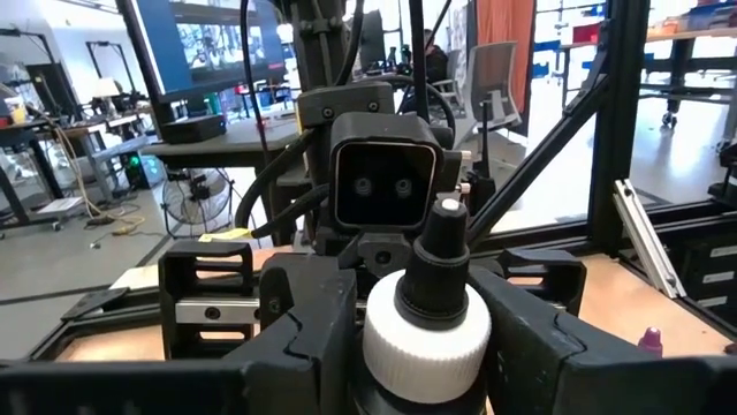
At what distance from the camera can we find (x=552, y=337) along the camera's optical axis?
0.211ft

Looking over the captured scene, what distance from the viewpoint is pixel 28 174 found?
351.2 cm

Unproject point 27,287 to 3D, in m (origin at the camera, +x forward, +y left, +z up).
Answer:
(2.310, 2.152, -0.475)

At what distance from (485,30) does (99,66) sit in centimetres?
427.1

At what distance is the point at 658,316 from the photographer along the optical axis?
0.383 meters

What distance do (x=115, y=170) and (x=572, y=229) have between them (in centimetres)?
440.8

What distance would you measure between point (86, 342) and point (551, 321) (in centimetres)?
56.0

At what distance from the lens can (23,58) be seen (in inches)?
140.93

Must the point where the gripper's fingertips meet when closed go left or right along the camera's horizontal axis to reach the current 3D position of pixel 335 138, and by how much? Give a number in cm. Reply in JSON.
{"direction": "left", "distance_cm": 2.5}

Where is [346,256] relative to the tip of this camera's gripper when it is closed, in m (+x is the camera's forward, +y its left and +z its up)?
(0.055, 0.021, -0.001)

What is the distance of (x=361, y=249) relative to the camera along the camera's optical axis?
0.161 m

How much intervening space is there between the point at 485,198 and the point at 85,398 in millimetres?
525

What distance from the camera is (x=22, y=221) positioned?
3229 millimetres

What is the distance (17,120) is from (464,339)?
4326 mm

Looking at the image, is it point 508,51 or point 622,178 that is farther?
point 508,51

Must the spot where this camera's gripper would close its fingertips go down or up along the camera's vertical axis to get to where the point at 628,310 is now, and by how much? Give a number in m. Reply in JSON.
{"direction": "down", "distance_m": 0.087}

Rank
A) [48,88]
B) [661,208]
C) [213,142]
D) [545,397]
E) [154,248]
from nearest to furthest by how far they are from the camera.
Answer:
1. [545,397]
2. [661,208]
3. [213,142]
4. [154,248]
5. [48,88]

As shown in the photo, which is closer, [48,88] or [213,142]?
[213,142]

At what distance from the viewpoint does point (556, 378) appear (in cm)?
6.0

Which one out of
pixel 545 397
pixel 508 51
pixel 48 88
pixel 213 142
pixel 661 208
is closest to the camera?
pixel 545 397

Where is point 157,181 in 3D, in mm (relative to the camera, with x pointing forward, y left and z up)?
(4001, 2311, 323)

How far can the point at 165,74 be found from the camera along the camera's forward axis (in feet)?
2.804

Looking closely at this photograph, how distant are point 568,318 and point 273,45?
54.50 inches

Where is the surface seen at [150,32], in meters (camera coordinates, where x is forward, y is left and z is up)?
(0.817, 0.489, 0.395)

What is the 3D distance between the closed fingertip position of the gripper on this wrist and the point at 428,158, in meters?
0.070

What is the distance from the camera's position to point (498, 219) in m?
0.479

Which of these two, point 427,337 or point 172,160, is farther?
point 172,160
